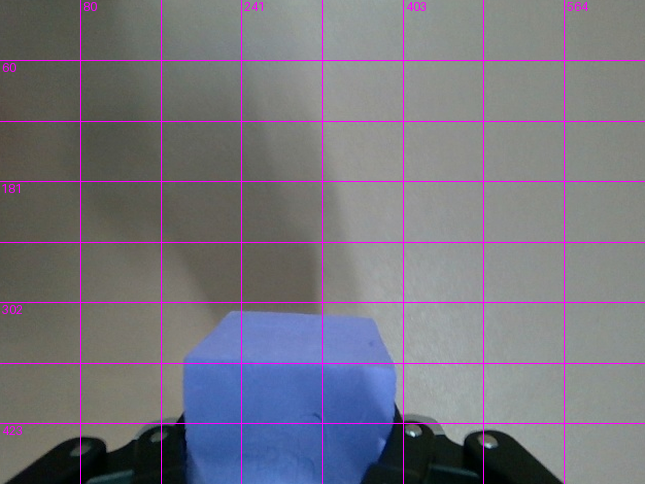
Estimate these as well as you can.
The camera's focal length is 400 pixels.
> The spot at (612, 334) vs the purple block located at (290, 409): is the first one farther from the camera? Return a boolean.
True
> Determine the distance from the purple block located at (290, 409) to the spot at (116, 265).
I'd say 0.173 meters.
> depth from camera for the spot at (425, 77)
0.228 meters from the camera.
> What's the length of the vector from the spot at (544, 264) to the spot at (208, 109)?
They're about 0.217 meters apart.
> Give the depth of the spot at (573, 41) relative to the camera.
It's 0.226 meters away.
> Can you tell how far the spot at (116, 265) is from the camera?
The camera is 0.237 meters from the spot at (116, 265).
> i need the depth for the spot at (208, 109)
0.230 meters from the camera.
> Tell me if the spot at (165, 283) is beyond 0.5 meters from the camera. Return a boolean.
False
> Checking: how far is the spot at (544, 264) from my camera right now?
0.235 meters.
